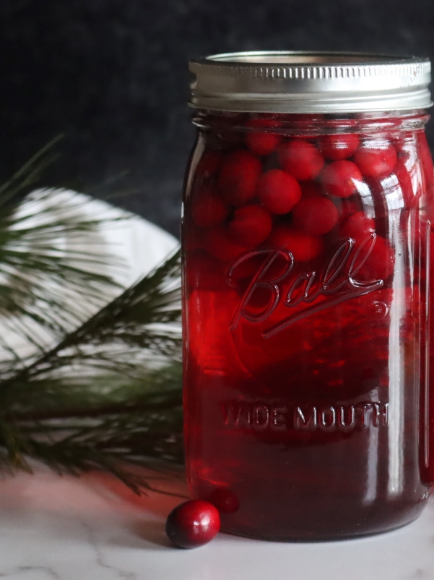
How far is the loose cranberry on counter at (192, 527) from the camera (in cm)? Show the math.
Endpoints: (165, 524), (220, 524)
True size ≈ 2.0 cm
Size in pixels = 220 - 165 = 55 px
Focal length ≈ 2080 px
Distance = focal length × true size / size in pixels = 2080 × 2.0 / 55 = 75.6 cm
